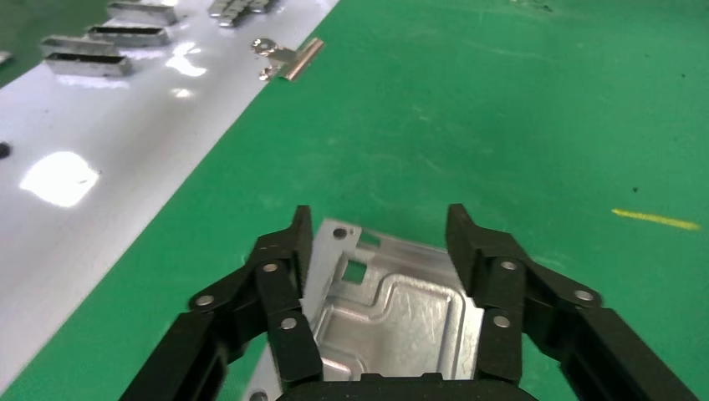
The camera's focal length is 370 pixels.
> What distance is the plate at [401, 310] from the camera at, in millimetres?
211
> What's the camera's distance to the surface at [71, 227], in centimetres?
25.7
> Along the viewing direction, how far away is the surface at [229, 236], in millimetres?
246
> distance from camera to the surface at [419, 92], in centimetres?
32.7
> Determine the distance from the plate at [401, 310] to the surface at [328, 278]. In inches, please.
1.9
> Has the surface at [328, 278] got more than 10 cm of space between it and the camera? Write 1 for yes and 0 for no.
1
